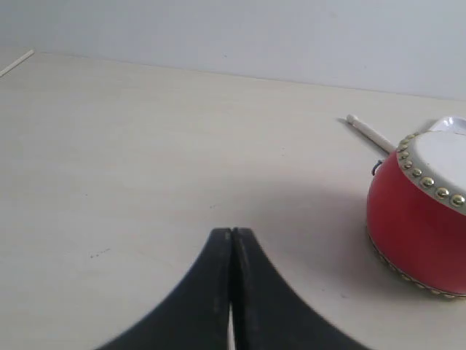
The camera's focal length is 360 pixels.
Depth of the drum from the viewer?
11.3 in.
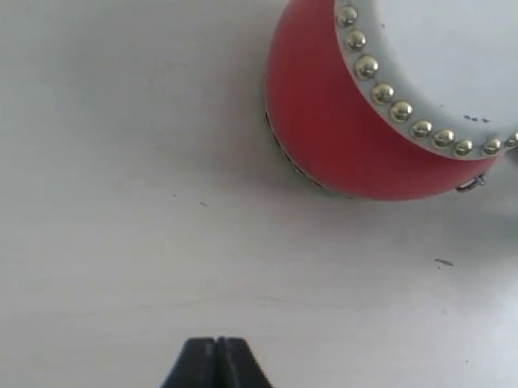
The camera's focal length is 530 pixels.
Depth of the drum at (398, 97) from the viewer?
9.0 in.
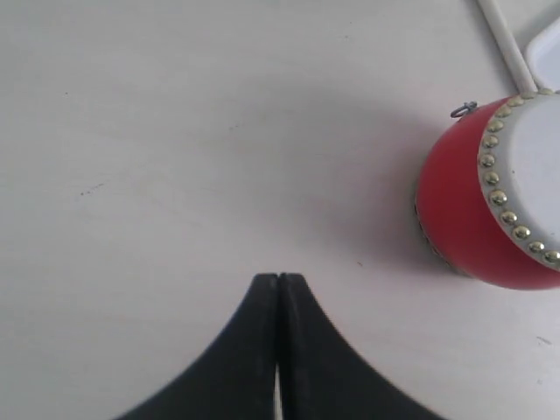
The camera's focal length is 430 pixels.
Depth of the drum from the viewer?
10.5 in.
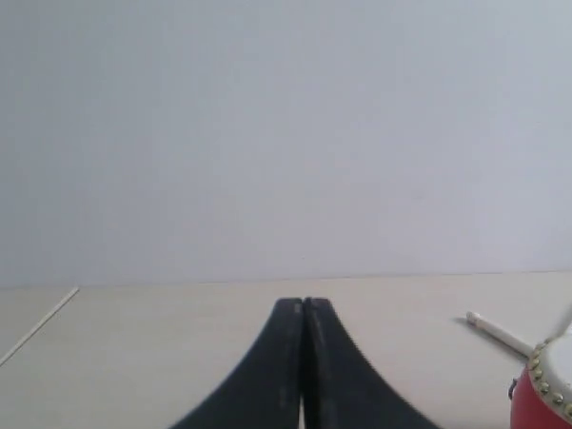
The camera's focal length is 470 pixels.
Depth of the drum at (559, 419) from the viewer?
11.6 in.
